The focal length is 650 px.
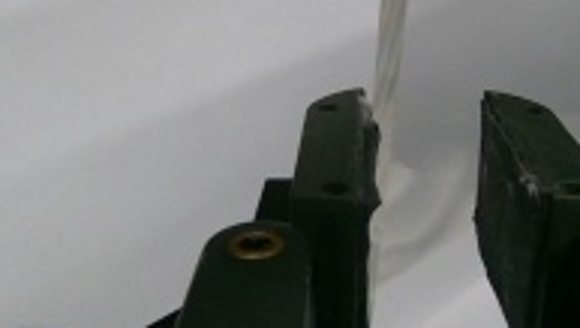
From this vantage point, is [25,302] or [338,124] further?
[25,302]

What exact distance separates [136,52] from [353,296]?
0.783 ft

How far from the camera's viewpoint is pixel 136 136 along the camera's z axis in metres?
0.28

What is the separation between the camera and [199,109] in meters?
0.29

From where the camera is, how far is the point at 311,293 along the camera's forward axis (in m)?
0.07

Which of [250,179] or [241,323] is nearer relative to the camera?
[241,323]

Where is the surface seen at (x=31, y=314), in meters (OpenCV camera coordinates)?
(-0.085, 0.050, 0.234)

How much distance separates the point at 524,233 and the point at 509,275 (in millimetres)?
10

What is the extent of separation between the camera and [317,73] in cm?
31.2

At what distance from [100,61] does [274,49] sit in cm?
7.8

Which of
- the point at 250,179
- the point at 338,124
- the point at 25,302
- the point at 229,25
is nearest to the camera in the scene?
the point at 338,124

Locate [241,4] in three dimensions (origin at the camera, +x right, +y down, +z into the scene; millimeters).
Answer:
(-22, -79, 327)

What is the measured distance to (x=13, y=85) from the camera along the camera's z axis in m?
0.28

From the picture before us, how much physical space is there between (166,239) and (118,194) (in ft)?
0.09

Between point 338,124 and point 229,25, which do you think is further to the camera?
point 229,25

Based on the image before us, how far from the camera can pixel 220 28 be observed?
0.32 meters

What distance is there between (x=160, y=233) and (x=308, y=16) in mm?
138

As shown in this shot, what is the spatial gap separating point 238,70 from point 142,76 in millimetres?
42

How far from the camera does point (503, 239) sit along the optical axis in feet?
0.31

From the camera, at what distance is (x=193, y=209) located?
0.867ft

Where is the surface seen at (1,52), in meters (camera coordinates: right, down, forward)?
(-0.118, -0.047, 0.289)

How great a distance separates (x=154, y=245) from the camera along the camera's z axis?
254 mm

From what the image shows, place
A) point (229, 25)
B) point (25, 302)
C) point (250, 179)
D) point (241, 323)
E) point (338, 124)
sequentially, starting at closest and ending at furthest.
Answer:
point (241, 323)
point (338, 124)
point (25, 302)
point (250, 179)
point (229, 25)
